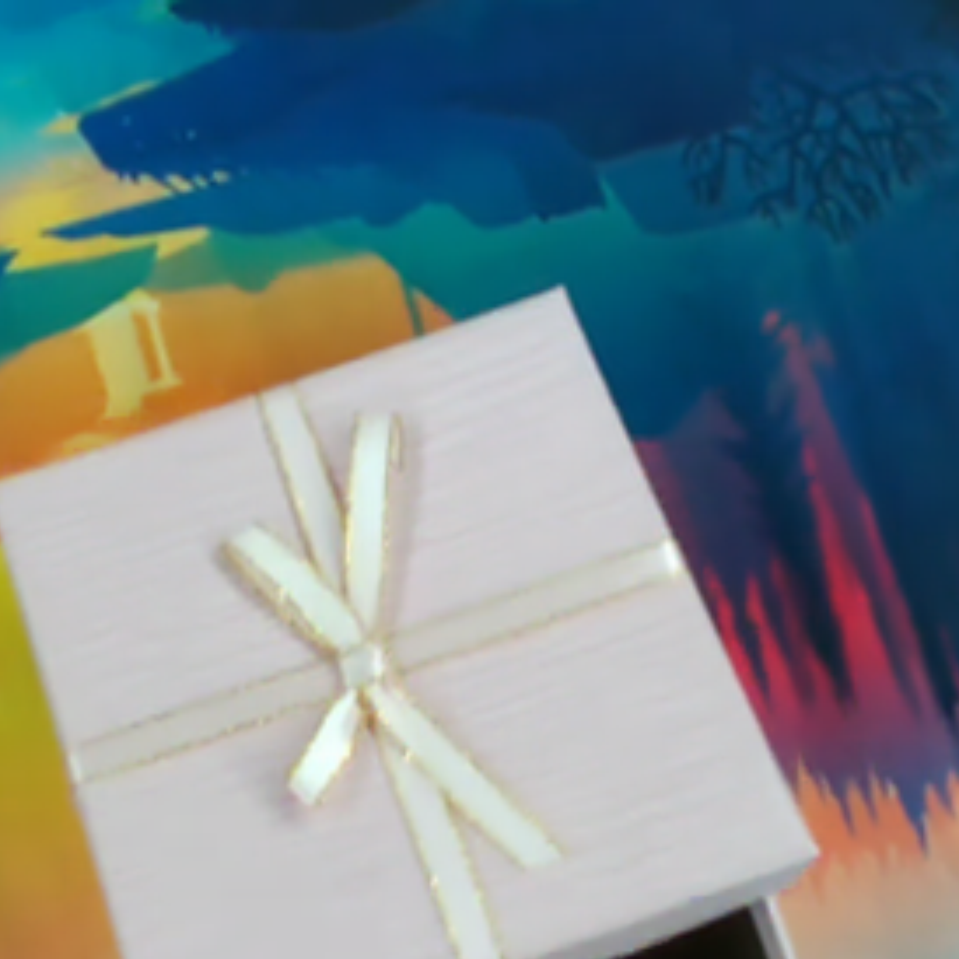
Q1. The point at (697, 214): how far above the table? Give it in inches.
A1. About 0 inches.

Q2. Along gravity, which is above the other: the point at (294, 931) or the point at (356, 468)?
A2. The point at (294, 931).

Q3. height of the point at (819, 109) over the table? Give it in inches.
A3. About 0 inches.

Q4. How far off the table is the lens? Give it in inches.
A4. About 17 inches.

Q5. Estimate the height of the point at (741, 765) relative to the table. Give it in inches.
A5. About 4 inches.

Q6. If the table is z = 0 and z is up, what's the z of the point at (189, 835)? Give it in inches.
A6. About 3 inches.

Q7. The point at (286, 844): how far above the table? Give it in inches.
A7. About 3 inches.

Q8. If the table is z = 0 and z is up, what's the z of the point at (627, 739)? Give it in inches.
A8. About 3 inches.

